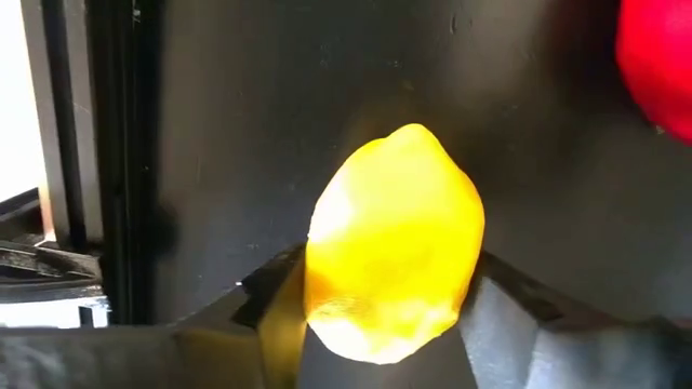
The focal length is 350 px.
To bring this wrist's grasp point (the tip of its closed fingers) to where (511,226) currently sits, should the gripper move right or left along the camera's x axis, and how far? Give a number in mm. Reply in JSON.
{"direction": "right", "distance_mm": 45}

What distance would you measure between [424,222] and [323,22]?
0.065 metres

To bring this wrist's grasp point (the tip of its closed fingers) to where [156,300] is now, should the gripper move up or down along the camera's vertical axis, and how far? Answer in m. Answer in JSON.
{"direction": "down", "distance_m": 0.029}

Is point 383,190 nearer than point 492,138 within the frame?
Yes

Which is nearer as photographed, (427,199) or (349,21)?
(427,199)

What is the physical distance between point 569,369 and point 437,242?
3.3cm

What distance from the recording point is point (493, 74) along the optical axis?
99 millimetres

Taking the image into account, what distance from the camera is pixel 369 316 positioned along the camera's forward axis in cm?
8.4

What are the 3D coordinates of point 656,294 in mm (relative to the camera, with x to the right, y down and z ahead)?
(107, 34, 120)

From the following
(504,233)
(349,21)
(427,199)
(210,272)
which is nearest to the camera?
(427,199)

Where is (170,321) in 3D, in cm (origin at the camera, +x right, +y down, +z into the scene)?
(-8.5, 6.0, 16.7)

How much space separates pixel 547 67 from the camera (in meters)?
0.096

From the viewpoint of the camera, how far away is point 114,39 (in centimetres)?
10.9

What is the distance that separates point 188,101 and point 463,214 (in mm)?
96

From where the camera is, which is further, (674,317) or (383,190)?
(674,317)

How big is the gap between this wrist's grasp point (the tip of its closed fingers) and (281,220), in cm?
4.3

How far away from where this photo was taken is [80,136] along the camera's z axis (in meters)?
0.115

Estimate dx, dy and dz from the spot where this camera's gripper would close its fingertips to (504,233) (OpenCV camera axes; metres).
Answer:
(0.043, -0.006, 0.010)

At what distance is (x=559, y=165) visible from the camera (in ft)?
0.350

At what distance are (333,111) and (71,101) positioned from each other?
83 millimetres

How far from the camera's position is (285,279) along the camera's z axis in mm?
76

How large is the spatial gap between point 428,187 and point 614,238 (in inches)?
3.12

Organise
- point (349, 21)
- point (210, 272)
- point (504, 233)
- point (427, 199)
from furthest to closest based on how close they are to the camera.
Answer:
point (210, 272), point (504, 233), point (349, 21), point (427, 199)

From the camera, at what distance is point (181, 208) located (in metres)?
0.137

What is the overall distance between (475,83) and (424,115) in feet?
0.055

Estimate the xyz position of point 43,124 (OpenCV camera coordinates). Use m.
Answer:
(-0.097, -0.023, 0.110)

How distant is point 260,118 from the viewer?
11.6cm
